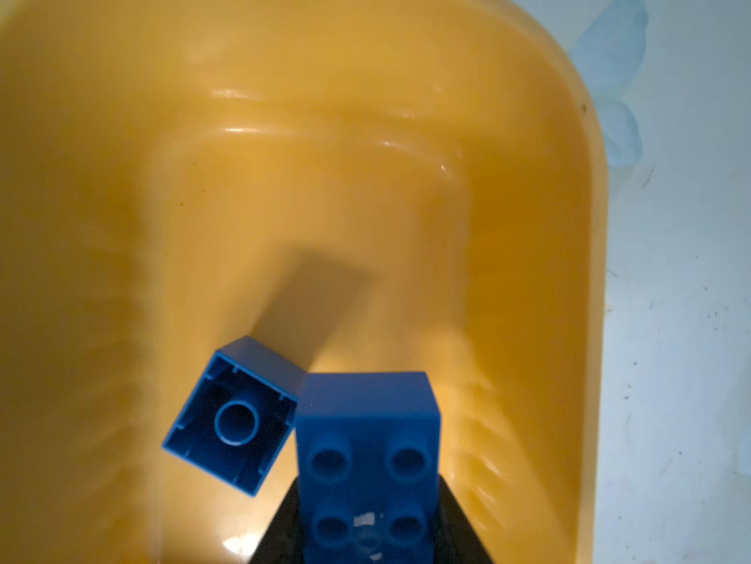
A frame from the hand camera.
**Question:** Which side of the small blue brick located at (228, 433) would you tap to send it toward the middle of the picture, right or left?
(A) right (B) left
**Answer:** B

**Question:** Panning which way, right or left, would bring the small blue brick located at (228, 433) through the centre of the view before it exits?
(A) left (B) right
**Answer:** A

